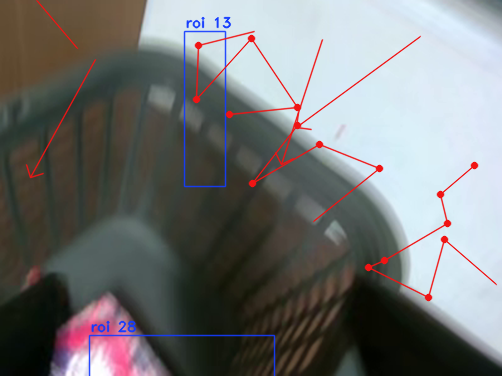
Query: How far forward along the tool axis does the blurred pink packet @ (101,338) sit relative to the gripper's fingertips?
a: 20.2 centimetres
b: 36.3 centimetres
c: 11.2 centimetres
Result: a
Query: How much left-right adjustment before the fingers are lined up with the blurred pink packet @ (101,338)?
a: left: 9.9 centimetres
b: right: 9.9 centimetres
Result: a
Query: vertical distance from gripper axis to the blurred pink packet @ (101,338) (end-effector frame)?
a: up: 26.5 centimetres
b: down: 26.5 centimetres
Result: b
